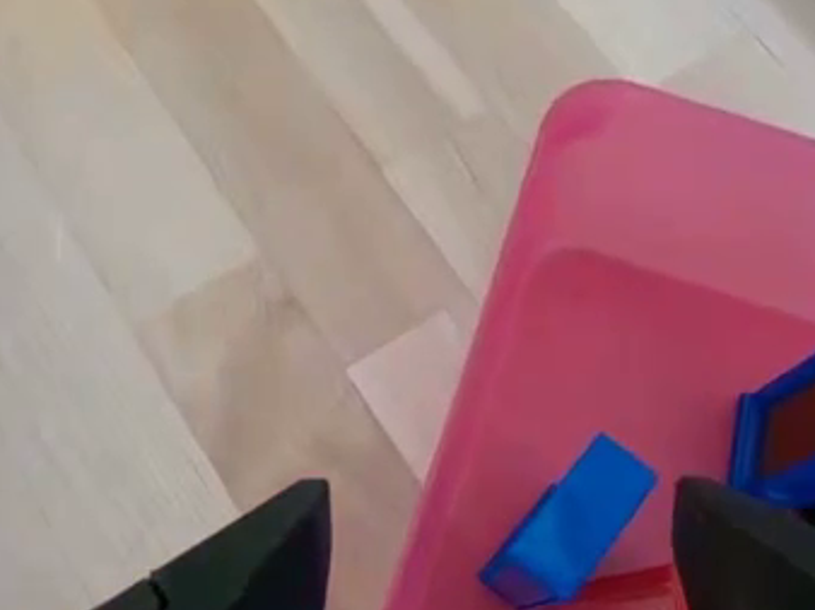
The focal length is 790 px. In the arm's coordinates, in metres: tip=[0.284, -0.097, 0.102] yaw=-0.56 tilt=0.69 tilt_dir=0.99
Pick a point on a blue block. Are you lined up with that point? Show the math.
Blue block: at (541, 567)
Going straight down, the gripper lands at: (465, 582)
Gap right in the image ~ 0.012 m
Gap up in the image ~ -0.002 m
Image right, in the arm's axes = (cos(yaw), sin(yaw)) = (cos(-0.56), sin(-0.56)) = (0.847, -0.531)
Image up, in the arm's axes = (-sin(yaw), cos(yaw)) = (0.531, 0.847)
Move = gap right * image right + gap up * image up = 0.012 * (0.847, -0.531) + (-0.002) * (0.531, 0.847) = (0.009, -0.008) m
Target = tip + move = (0.284, -0.097) + (0.009, -0.008) = (0.293, -0.105) m
Length of the move = sqrt(0.009**2 + (-0.008)**2) = 0.012 m
Lined up (within 0.02 m)? 0.012 < 0.02, so yes
